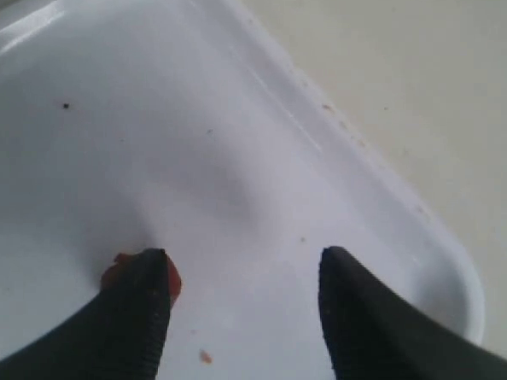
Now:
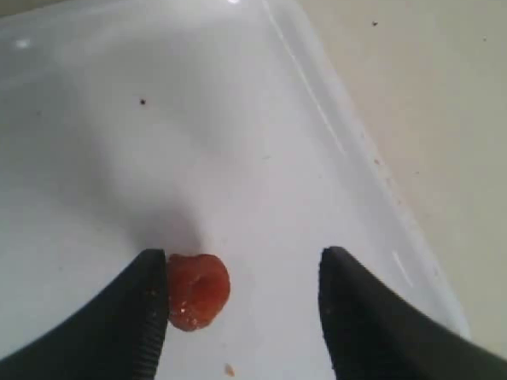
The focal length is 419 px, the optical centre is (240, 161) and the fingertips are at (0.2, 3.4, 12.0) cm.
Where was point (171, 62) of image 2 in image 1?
[88, 60]
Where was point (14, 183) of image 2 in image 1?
out of view
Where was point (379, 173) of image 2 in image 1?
[333, 120]
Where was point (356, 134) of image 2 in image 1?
[299, 85]
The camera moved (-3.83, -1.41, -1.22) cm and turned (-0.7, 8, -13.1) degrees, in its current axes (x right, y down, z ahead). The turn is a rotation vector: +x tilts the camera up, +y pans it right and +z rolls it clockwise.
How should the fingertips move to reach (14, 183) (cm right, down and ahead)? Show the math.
Same point in image 1: out of view, so can't triangulate
Depth by eye ≈ 13.9 cm
Right of the camera = (x − centre x) × depth / focal length = (14 − 240) × 13.9 / 419 = -7.5 cm
Down from the camera = (y − centre y) × depth / focal length = (183 − 161) × 13.9 / 419 = 0.7 cm
From the fingertips = (right, down, depth) − fingertips = (-7.5, 0.7, 13.9) − (0.2, 3.4, 12.0) = (-7.7, -2.7, 1.9) cm
If I closed now, would that point be between the fingertips? no
